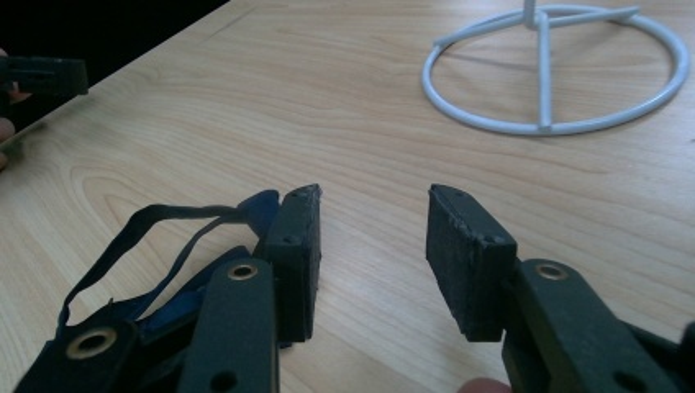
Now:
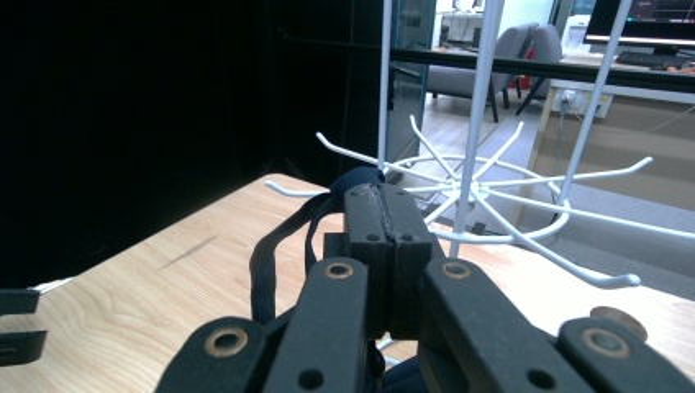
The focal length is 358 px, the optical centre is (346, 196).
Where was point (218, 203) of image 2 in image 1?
out of view
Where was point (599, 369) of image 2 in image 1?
on the gripper
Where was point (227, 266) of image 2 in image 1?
[268, 24]
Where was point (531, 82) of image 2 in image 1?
out of view
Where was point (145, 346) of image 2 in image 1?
[190, 92]
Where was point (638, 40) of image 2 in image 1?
out of view
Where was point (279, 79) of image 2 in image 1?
out of view
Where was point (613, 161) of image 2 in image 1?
out of view
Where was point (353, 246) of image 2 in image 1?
on the gripper
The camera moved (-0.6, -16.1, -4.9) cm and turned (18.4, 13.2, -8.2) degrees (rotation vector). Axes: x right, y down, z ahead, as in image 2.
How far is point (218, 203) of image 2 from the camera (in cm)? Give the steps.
In image 1: out of view, so can't triangulate
Depth by eye ≈ 56.9 cm
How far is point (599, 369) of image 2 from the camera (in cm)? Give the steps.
In image 1: it moves with the camera, so can't triangulate
Depth by eye ≈ 4.9 cm
